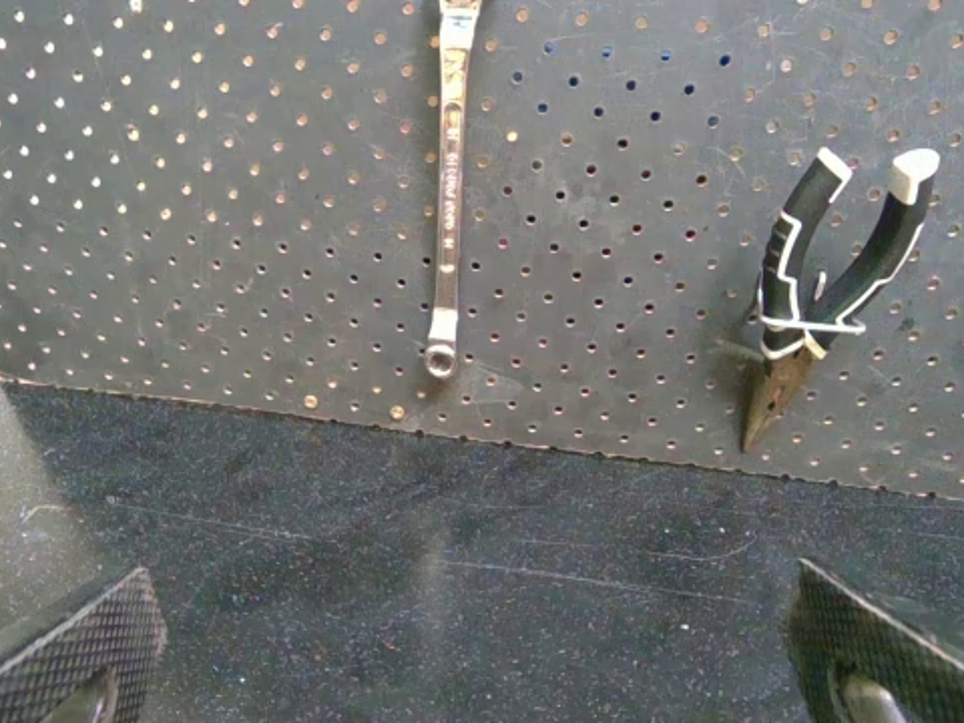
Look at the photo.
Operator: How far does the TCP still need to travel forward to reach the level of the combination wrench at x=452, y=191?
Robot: 0.250m.
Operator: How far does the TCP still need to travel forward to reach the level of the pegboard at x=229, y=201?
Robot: 0.267m.
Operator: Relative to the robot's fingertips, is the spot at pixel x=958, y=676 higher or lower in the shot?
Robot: Lower.
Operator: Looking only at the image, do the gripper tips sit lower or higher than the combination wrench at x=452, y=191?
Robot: Lower.
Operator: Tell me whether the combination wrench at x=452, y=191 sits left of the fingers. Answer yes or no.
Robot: yes
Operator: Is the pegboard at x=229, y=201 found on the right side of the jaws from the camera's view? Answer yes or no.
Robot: no
